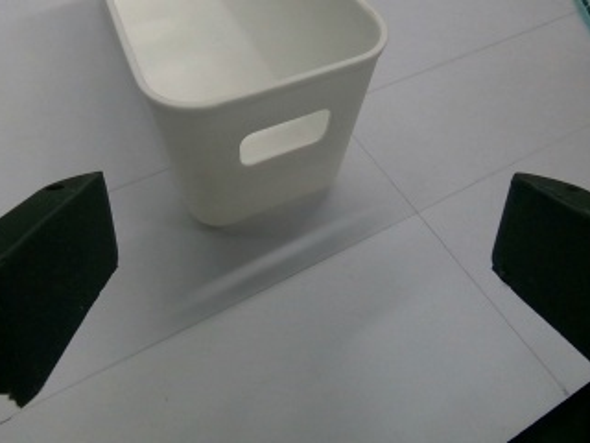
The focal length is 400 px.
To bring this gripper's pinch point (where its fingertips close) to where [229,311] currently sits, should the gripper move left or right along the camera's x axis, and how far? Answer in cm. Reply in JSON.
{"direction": "left", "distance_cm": 3.2}

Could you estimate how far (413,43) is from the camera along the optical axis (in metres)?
0.306

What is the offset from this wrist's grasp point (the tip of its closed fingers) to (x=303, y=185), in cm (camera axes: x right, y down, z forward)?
(0.4, -1.4, 10.3)

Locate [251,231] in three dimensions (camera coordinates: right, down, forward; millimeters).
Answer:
(-24, 5, 215)

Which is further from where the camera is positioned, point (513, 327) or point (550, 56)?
point (550, 56)

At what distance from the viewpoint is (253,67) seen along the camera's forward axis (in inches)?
10.95

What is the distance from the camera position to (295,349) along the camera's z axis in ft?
0.606

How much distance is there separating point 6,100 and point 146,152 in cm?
10.8

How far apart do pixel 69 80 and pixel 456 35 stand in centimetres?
28.7

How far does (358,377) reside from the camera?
180mm

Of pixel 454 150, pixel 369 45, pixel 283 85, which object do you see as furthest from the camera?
pixel 454 150

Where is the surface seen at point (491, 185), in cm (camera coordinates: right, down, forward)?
(11.6, -2.1, 24.1)

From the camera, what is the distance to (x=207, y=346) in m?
0.183

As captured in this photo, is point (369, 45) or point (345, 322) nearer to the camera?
point (369, 45)

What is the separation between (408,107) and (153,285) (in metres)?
0.196

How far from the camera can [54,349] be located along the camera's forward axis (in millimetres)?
70

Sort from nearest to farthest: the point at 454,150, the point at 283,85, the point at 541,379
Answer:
1. the point at 283,85
2. the point at 541,379
3. the point at 454,150

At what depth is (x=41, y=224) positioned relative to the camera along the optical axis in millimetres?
66

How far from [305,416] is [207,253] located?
0.091 metres

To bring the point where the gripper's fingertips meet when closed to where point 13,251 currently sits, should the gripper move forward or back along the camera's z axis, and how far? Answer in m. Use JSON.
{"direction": "back", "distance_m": 0.048}

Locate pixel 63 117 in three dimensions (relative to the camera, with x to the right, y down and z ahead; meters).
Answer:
(-0.148, -0.067, 0.248)

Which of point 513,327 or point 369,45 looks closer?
point 369,45

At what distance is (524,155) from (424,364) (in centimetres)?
15.2

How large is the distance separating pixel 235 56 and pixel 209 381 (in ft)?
0.714

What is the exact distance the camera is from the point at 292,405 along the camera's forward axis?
173 millimetres

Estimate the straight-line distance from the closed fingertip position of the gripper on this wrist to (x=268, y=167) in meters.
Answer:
0.075

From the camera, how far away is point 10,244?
61 millimetres
